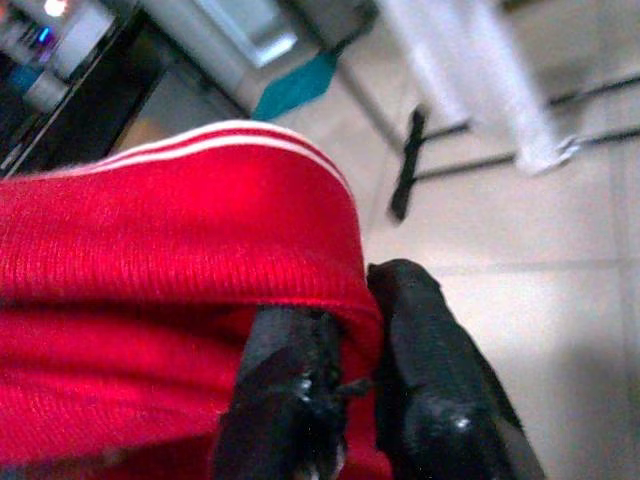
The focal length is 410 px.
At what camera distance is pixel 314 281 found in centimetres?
6.1

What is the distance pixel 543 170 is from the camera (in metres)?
0.831

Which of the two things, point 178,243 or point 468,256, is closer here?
point 178,243

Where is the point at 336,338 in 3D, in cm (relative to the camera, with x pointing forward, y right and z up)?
(6.0, 0.2, -1.5)

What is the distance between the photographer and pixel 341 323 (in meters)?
0.063

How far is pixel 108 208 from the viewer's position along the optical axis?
0.076 meters

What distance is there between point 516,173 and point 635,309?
1.164ft

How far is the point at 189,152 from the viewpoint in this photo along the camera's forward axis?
97 millimetres

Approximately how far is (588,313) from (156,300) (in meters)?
0.767

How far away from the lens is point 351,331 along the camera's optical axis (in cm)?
6.3

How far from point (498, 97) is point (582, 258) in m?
0.323

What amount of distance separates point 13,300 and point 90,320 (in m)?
0.013

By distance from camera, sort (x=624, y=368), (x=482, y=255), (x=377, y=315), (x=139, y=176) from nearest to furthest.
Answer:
(x=377, y=315) < (x=139, y=176) < (x=624, y=368) < (x=482, y=255)

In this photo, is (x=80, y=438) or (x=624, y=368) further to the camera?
(x=624, y=368)

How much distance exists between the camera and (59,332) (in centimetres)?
7.2

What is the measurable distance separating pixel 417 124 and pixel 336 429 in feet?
3.788

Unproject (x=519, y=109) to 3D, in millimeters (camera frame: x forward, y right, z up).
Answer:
(723, 358, 229)

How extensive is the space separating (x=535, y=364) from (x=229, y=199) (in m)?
0.739

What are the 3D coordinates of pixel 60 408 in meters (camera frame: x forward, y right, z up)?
(0.069, -0.045, -0.030)

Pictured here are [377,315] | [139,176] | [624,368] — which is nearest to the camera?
[377,315]

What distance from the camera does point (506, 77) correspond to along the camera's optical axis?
2.218 feet

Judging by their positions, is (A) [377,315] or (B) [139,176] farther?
(B) [139,176]

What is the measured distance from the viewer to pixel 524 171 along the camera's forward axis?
858 mm
